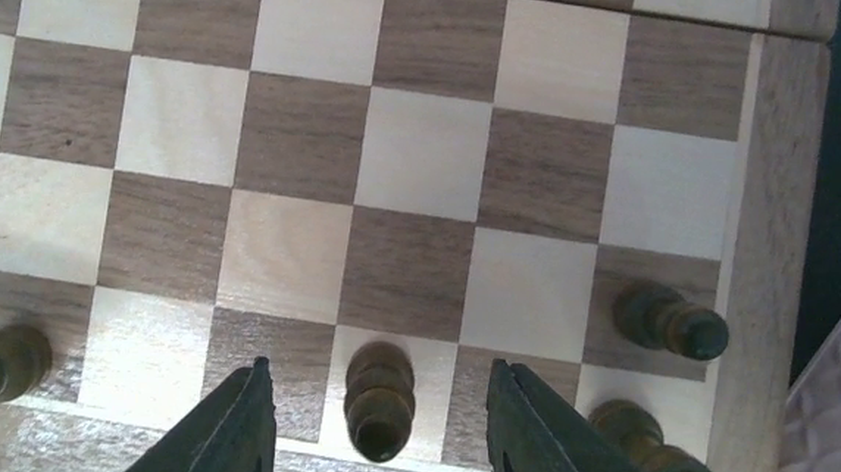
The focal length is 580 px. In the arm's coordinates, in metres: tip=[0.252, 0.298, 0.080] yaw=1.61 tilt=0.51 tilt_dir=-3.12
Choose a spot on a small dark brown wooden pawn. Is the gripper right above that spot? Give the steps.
Small dark brown wooden pawn: pixel (621, 421)
Where the gripper would land: (378, 343)
Error right in the image ≈ 0.056 m
Error up in the image ≈ -0.016 m
Image right, in the arm's axes = (cos(yaw), sin(yaw)) = (cos(1.61), sin(1.61)) = (-0.039, 0.999)
Image up, in the arm's axes = (-sin(yaw), cos(yaw)) = (-0.999, -0.039)
Move = error right × image right + error up × image up = 0.056 × (-0.039, 0.999) + (-0.016) × (-0.999, -0.039) = (0.014, 0.057) m
Target = tip + move = (0.252, 0.298) + (0.014, 0.057) = (0.266, 0.355) m
Distance to move = √(0.014² + 0.057²) = 0.059 m
Lined up (within 0.02 m)? 0.059 ≥ 0.02, so no
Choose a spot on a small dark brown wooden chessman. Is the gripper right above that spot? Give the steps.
Small dark brown wooden chessman: pixel (653, 315)
Where the gripper would land: (378, 343)
Error right in the image ≈ 0.060 m
Error up in the image ≈ 0.009 m
Image right, in the arm's axes = (cos(yaw), sin(yaw)) = (cos(1.61), sin(1.61)) = (-0.039, 0.999)
Image up, in the arm's axes = (-sin(yaw), cos(yaw)) = (-0.999, -0.039)
Move = error right × image right + error up × image up = 0.060 × (-0.039, 0.999) + 0.009 × (-0.999, -0.039) = (-0.011, 0.060) m
Target = tip + move = (0.252, 0.298) + (-0.011, 0.060) = (0.241, 0.358) m
Distance to move = √((-0.011)² + 0.060²) = 0.061 m
Lined up (within 0.02 m)? 0.061 ≥ 0.02, so no
